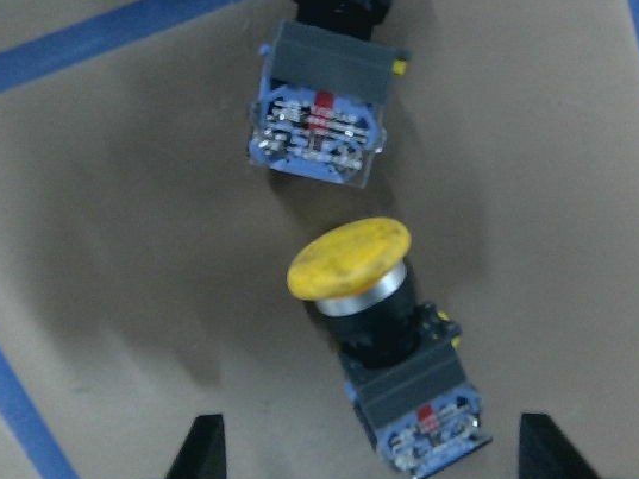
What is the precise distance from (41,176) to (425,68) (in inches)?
4.74

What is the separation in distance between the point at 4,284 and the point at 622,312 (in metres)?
0.21

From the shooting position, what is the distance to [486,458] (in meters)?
0.21

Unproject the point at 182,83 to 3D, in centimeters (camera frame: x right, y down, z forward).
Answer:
(-4.0, -4.6, 16.1)

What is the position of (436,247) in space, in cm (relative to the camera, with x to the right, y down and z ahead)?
(4.0, 0.3, 18.7)

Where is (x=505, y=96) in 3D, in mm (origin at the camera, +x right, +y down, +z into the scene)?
(62, -48, 181)

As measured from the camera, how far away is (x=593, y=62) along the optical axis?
0.18 metres

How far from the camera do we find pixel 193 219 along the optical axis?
0.17 metres

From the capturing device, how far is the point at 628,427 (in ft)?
0.72

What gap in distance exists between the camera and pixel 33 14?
151 mm

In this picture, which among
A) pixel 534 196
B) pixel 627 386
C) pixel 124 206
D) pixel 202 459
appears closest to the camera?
pixel 202 459

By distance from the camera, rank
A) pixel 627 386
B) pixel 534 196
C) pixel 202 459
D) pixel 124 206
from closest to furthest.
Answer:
pixel 202 459, pixel 124 206, pixel 534 196, pixel 627 386

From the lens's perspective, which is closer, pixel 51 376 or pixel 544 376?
pixel 51 376

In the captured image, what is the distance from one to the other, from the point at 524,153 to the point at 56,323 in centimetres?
16.0

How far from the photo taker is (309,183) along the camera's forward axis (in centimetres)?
17.5

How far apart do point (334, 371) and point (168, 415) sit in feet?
0.18

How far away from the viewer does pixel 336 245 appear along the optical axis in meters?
0.16

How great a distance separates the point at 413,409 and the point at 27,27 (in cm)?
15.4

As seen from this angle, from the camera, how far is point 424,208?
183 mm

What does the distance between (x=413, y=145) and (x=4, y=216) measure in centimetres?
12.5

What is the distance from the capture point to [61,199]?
162 millimetres

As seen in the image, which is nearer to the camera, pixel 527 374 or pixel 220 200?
pixel 220 200

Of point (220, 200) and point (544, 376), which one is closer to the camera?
point (220, 200)
